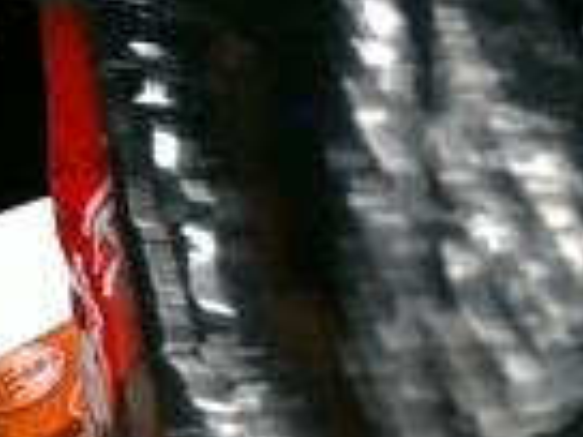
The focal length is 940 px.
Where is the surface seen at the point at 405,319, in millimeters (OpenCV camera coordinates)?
(8, 7, 67)

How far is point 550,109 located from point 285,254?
0.02m

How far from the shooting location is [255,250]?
7.4cm

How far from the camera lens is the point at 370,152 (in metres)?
0.07

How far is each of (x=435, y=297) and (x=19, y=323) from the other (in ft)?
1.29

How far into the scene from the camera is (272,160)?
0.07 meters

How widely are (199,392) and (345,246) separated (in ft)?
0.05

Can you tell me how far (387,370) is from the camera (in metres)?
0.07

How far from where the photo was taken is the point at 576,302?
67mm

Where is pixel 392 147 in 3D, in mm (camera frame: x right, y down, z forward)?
(8, -5, 72)

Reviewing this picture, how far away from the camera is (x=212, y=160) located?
7.8 centimetres

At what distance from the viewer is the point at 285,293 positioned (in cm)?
7.2

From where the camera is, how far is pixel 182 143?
0.261ft

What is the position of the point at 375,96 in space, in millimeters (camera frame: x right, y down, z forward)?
(7, -9, 74)

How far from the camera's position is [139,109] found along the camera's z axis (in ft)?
0.27
